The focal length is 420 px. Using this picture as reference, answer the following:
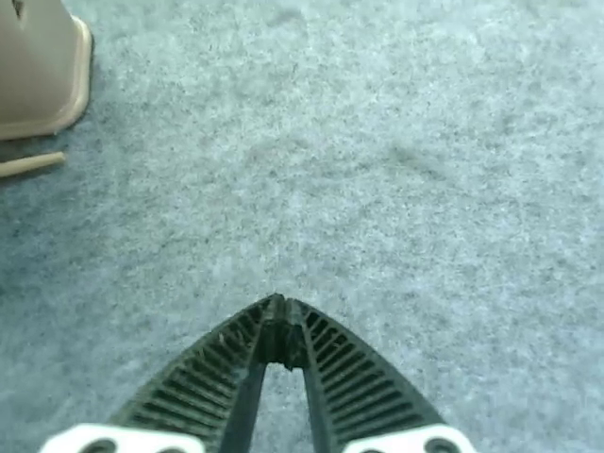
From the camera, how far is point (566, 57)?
0.666 feet

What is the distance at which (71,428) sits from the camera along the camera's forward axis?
141 mm

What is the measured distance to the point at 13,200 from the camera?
175 millimetres

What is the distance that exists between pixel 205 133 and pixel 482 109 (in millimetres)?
124

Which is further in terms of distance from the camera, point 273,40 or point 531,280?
point 273,40

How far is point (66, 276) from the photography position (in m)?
0.160

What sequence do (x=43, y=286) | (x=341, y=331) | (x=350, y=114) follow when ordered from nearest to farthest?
(x=341, y=331)
(x=43, y=286)
(x=350, y=114)

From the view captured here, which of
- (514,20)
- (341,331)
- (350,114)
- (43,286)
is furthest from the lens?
(514,20)

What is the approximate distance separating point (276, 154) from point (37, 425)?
13.1 cm

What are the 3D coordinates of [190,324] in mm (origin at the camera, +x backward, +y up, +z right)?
(-154, -35, -44)

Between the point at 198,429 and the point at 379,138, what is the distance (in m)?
0.141

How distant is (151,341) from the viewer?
151 mm

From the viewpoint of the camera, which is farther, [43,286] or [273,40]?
[273,40]

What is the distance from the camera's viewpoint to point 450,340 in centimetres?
15.0

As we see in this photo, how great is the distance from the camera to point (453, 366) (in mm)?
147

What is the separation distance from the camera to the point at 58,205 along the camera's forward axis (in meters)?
0.174

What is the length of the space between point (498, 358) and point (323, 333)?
0.075 m

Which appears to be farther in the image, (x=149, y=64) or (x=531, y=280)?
(x=149, y=64)

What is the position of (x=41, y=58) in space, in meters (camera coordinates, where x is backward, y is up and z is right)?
(-0.169, 0.067, -0.108)

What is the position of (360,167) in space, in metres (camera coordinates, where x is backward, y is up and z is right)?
(-0.180, 0.025, 0.020)

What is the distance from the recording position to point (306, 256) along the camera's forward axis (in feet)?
0.538

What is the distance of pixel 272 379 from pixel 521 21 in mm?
207

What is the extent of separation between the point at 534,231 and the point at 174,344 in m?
0.142
